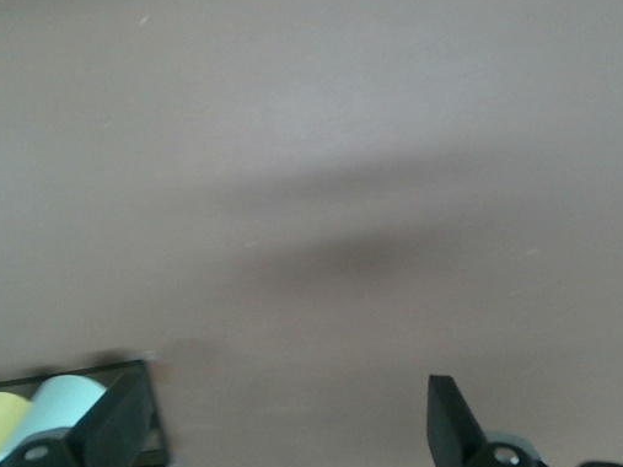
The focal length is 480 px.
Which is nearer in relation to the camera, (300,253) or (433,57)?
(433,57)

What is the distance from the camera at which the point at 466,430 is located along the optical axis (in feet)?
0.383

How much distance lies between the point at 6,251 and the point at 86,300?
3.99 inches

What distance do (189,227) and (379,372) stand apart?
9.99 inches

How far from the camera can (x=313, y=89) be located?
0.462 meters

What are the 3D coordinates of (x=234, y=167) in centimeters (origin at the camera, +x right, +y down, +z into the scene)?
(-7.9, -6.7, 48.4)

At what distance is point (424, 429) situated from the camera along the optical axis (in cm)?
52.5

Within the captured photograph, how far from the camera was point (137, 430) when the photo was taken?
146 millimetres

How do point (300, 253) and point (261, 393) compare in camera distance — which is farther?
point (261, 393)

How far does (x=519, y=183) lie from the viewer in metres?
0.464

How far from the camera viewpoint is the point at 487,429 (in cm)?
51.9

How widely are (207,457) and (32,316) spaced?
0.824ft

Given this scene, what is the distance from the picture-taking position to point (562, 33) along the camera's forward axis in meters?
0.433

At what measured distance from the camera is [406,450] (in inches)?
20.95

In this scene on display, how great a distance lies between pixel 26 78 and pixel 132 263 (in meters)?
0.218

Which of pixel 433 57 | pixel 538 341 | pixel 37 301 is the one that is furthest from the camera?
pixel 37 301

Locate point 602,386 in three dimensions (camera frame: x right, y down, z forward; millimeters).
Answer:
(309, 162, 499)

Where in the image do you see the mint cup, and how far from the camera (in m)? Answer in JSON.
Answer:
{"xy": [70, 402], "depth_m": 0.465}
